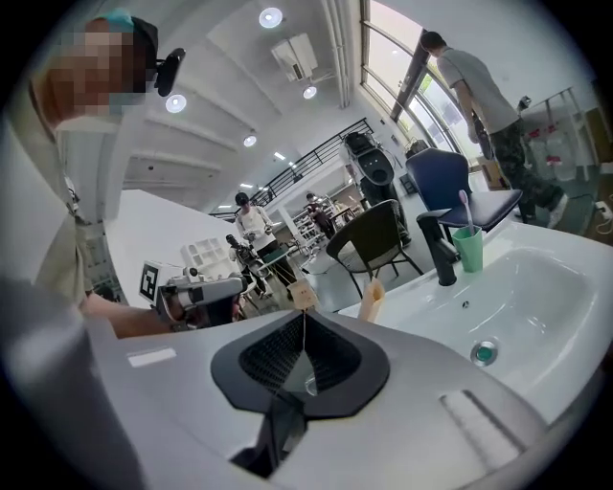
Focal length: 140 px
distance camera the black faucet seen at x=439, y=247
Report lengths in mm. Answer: roughly 223 millimetres
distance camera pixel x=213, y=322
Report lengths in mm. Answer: roughly 205 millimetres
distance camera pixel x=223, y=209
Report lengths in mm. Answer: roughly 7189 millimetres
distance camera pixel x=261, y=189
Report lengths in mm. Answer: roughly 6669 millimetres
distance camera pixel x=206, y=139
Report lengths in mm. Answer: roughly 4257 millimetres
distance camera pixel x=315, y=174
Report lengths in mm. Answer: roughly 5589 millimetres
